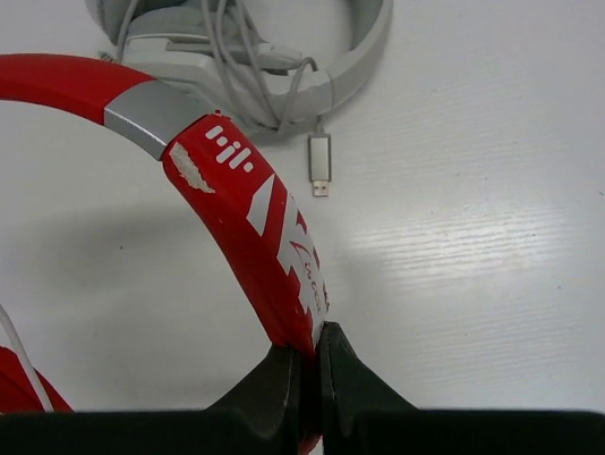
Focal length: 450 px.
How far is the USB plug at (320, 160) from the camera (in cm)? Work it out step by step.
Real span ≈ 4.8 cm
Opposite edges: (320, 133), (320, 196)
Span in pixels = 196 - 133 = 63 px
Distance from the camera = focal length · real span / span in pixels = 450 · 4.8 / 63 = 34.3 cm
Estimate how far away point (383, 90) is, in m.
0.347
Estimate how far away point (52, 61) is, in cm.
10.2
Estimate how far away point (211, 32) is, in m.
0.265
